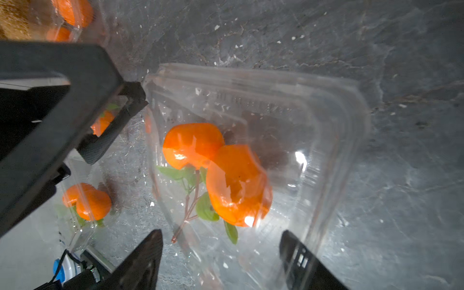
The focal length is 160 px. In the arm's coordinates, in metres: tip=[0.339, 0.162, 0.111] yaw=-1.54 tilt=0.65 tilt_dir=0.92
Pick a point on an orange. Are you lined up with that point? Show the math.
Orange: at (234, 200)
Going straight down, the gripper lands at: (250, 209)
Gap right in the picture ~ -0.012 m
Gap up in the picture ~ 0.006 m
Picture right, in the arm's axes = (cos(yaw), sin(yaw)) = (cos(-1.54), sin(-1.54)) = (0.031, -1.000)
Picture up, in the arm's axes = (-sin(yaw), cos(yaw)) = (1.000, 0.031)
Move = gap right * picture right + gap up * picture up = -0.012 * (0.031, -1.000) + 0.006 * (1.000, 0.031) = (0.006, 0.012) m
New position = tip + move = (0.339, 0.162) + (0.006, 0.012) = (0.345, 0.174) m
Distance to move = sqrt(0.006**2 + 0.012**2) = 0.013 m
Lined up (within 0.02 m)? 0.013 < 0.02, so yes
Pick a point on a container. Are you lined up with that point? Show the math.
Container: at (300, 137)
Going straight down, the gripper lands at: (250, 209)
Gap right in the picture ~ 0.029 m
Gap up in the picture ~ 0.054 m
Picture right, in the arm's axes = (cos(yaw), sin(yaw)) = (cos(-1.54), sin(-1.54)) = (0.031, -1.000)
Picture up, in the arm's axes = (-sin(yaw), cos(yaw)) = (1.000, 0.031)
Move = gap right * picture right + gap up * picture up = 0.029 * (0.031, -1.000) + 0.054 * (1.000, 0.031) = (0.055, -0.027) m
New position = tip + move = (0.339, 0.162) + (0.055, -0.027) = (0.394, 0.135) m
Distance to move = sqrt(0.055**2 + (-0.027)**2) = 0.061 m
Lined up (within 0.02 m)? 0.061 >= 0.02, so no
